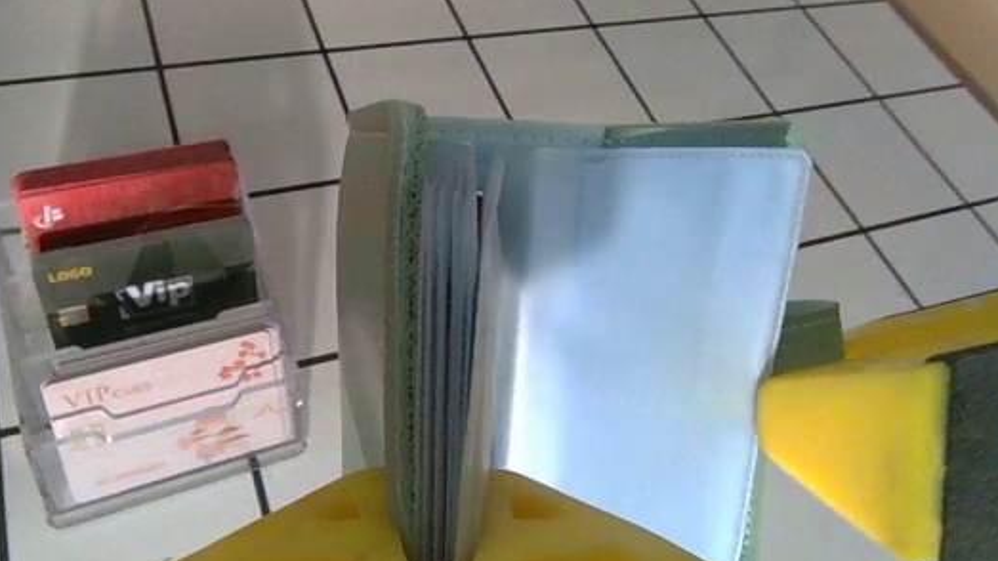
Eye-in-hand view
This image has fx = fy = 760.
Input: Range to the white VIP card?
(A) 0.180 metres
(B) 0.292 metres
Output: (B) 0.292 metres
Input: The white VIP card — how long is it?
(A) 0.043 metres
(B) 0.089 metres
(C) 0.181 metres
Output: (B) 0.089 metres
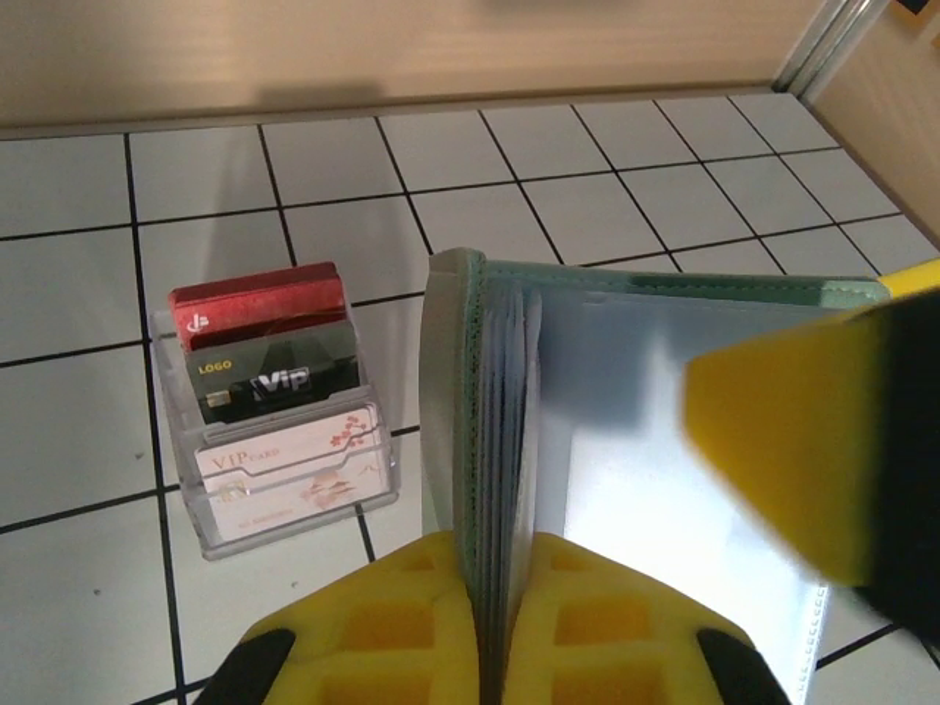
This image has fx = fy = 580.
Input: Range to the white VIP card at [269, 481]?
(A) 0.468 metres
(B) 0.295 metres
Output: (B) 0.295 metres
